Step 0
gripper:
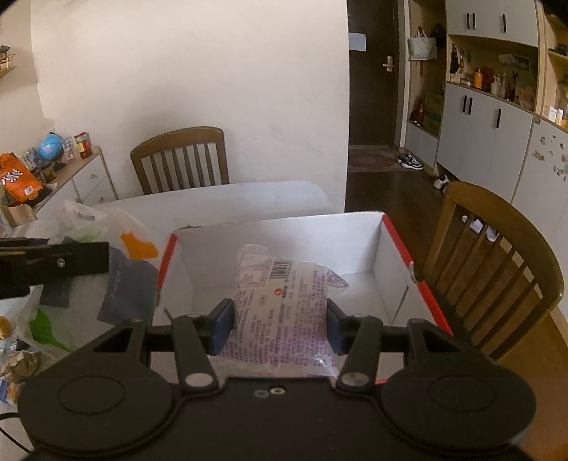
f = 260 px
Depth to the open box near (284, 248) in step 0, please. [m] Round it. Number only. 0.35
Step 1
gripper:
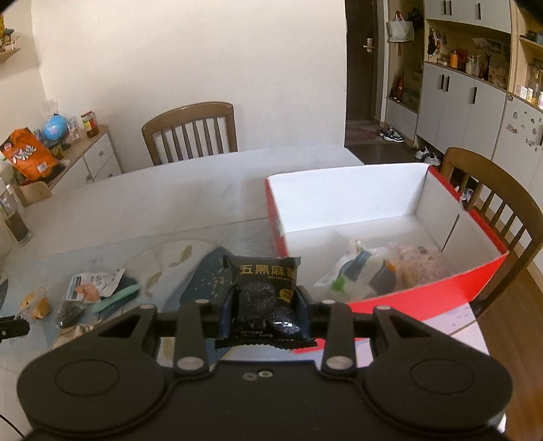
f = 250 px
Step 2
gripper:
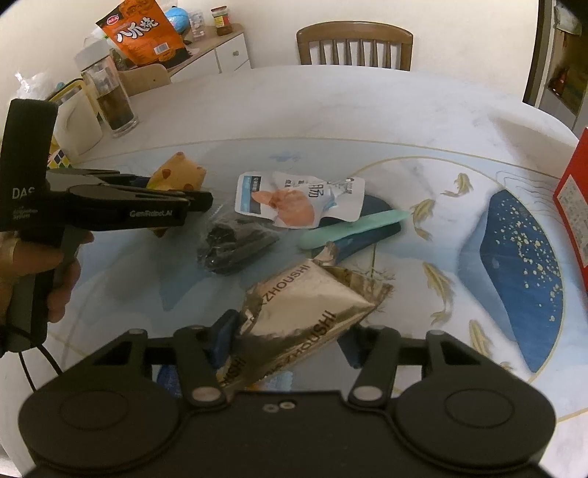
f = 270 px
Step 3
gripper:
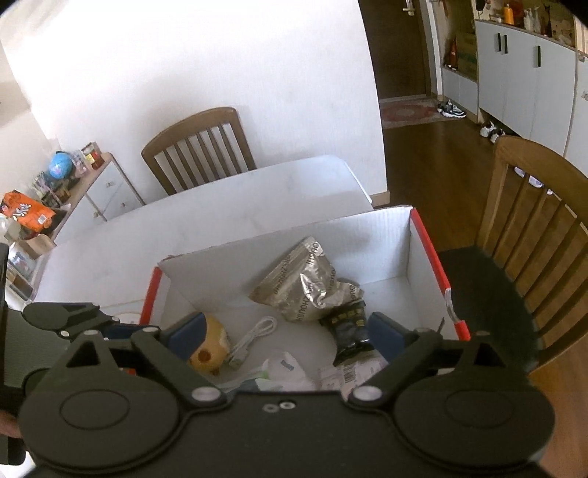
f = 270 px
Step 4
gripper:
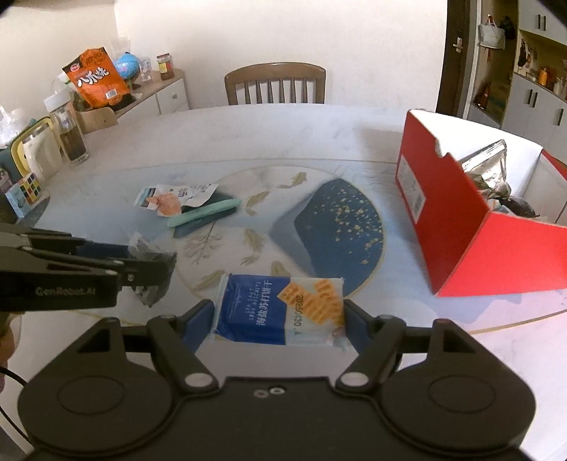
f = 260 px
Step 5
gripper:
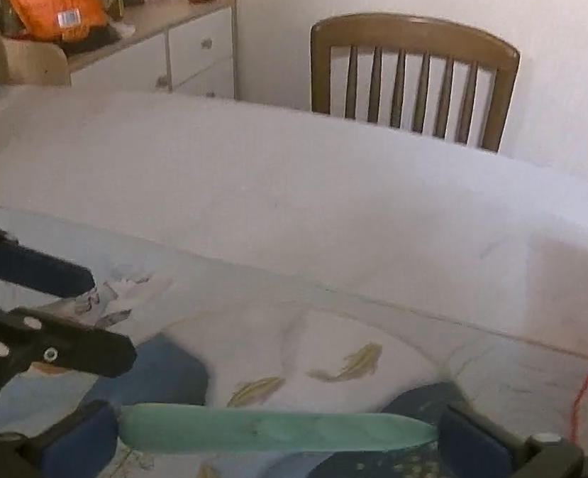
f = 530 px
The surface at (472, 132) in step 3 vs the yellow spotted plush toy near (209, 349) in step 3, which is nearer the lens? yellow spotted plush toy near (209, 349) in step 3
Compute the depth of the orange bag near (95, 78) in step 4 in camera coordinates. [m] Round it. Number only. 0.57
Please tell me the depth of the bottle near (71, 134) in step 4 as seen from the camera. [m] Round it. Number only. 0.45
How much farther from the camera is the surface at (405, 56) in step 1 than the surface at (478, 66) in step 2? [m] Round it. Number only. 1.24
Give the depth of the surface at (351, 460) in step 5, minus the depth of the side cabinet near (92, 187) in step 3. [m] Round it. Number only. -0.70
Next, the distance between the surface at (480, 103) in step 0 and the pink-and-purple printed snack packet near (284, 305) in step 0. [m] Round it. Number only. 2.21
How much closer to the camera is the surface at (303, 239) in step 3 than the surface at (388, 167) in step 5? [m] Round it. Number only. 0.27
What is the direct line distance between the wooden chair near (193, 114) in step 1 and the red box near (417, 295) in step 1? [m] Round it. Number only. 1.19
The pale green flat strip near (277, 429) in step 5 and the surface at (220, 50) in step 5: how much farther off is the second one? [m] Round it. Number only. 1.11
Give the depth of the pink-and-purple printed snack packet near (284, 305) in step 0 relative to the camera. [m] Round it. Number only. 0.13
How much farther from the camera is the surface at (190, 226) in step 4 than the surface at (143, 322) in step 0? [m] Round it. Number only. 0.22
